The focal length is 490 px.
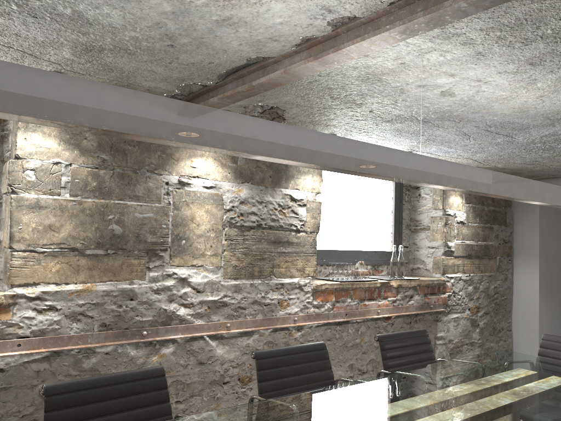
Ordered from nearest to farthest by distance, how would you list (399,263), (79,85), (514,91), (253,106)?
1. (79,85)
2. (514,91)
3. (253,106)
4. (399,263)

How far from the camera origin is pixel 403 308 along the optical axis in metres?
4.20

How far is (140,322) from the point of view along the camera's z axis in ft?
9.10

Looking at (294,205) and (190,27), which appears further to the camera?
(294,205)

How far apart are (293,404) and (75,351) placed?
1.27 meters

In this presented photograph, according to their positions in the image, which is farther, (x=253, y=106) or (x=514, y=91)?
(x=253, y=106)

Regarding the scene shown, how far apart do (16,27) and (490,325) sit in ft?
16.3

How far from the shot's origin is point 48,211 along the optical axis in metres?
2.50

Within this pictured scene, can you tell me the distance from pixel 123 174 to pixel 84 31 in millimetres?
1013

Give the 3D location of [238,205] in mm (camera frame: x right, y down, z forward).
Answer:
(-276, -34, 3203)

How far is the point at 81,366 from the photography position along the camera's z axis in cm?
258

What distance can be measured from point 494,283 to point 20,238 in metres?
4.59

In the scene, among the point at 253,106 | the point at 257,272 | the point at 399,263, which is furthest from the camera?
the point at 399,263

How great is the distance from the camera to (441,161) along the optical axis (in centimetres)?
203

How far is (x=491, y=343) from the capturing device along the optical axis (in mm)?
5116

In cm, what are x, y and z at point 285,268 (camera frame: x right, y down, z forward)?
(3, 41, 345)

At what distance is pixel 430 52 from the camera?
1949 mm

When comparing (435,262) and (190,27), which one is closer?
(190,27)

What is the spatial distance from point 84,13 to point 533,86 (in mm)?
1996

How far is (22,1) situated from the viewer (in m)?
1.64

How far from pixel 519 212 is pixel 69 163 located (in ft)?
15.7

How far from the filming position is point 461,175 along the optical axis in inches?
83.6

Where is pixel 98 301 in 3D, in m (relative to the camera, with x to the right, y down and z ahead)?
(-0.99, 0.49, 2.64)
